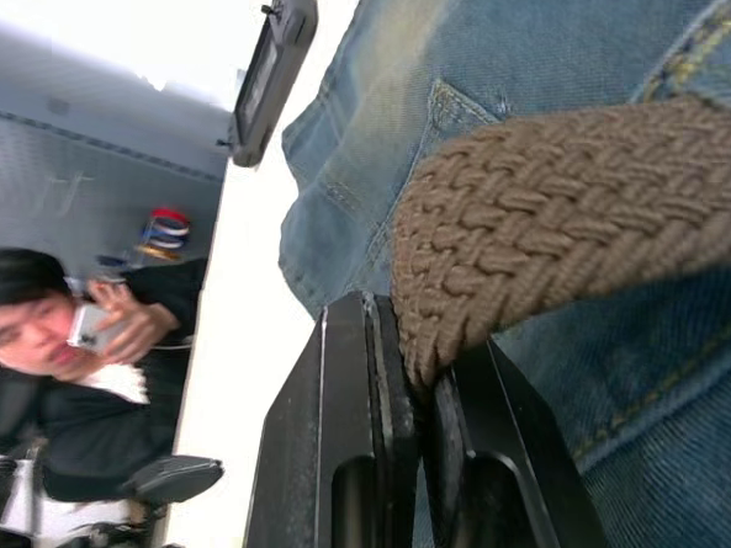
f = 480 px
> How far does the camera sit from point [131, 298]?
93.3cm
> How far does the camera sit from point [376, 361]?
6.8cm
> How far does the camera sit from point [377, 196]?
23.7cm
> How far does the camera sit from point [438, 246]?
6.7cm
